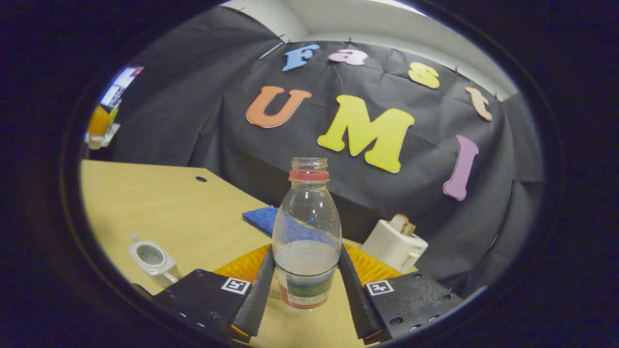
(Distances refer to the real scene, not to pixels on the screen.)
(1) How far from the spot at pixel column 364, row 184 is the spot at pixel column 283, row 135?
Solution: About 45.3 cm
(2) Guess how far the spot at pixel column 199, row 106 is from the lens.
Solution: About 78.3 cm
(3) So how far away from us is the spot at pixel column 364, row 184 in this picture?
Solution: About 57.8 cm
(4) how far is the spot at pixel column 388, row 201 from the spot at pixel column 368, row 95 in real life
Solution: About 56.6 cm
